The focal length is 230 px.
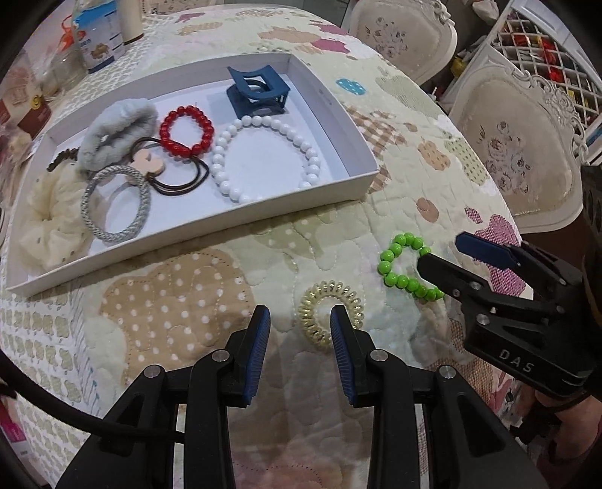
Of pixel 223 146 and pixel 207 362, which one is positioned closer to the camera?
pixel 207 362

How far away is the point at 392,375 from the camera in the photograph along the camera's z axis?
0.215 feet

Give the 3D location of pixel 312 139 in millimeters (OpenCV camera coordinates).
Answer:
(10, -101, 189)

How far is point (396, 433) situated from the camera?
0.142 feet

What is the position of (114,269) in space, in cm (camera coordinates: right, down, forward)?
(-13.3, 1.2, 12.5)

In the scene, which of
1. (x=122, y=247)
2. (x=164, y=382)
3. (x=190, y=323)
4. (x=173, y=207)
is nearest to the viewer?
(x=164, y=382)

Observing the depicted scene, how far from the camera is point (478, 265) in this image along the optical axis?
0.181m

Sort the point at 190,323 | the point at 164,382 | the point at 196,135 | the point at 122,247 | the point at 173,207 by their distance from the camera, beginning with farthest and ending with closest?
the point at 196,135
the point at 173,207
the point at 190,323
the point at 122,247
the point at 164,382

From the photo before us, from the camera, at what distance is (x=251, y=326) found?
0.099m

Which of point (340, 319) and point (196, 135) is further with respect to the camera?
point (196, 135)

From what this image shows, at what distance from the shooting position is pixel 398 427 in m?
0.045

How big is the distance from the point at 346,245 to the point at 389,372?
10.4cm

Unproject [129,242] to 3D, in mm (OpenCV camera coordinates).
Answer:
(-96, -6, 104)

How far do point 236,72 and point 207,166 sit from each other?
113 mm

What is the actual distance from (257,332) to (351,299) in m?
0.070

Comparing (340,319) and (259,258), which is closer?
(340,319)

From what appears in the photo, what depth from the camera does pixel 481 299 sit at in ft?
0.302

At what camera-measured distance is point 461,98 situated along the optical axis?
0.444 meters

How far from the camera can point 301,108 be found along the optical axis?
0.203m

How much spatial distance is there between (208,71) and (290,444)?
353 millimetres

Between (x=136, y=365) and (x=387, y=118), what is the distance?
33.6cm

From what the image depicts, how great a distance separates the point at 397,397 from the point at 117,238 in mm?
177

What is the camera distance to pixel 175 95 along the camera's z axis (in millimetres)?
188
